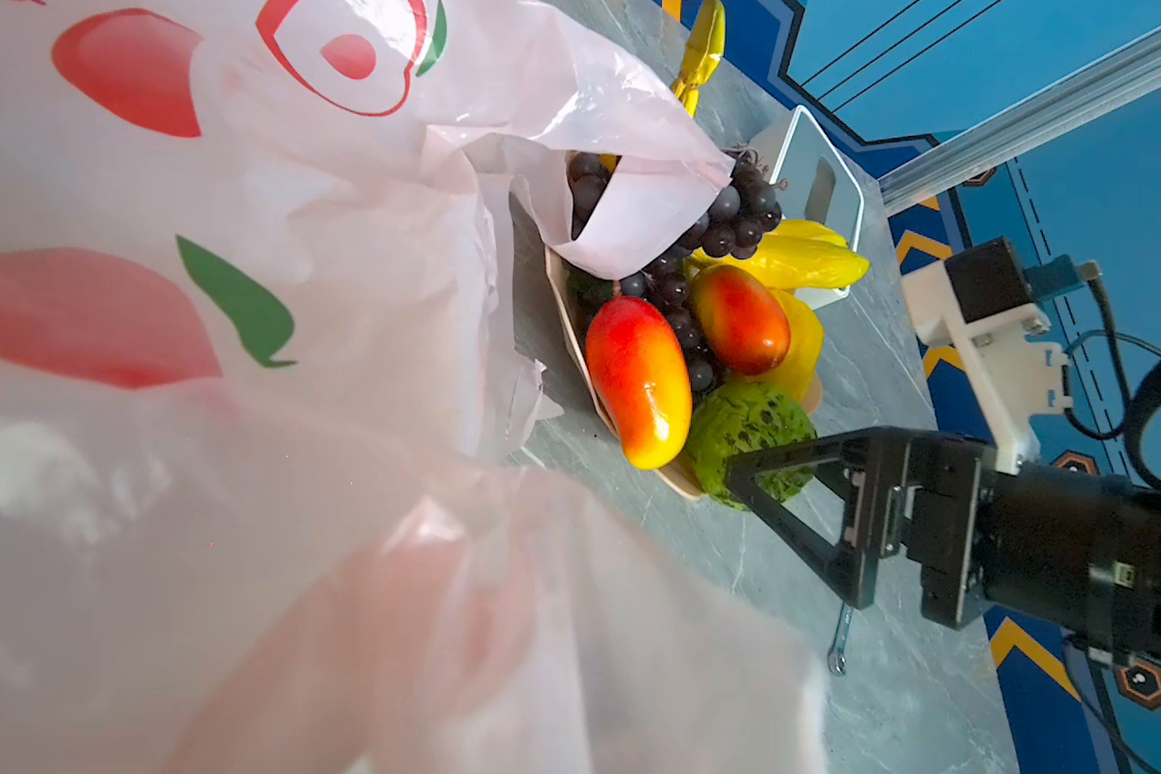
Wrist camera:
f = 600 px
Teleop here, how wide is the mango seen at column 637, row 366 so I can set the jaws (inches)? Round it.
2
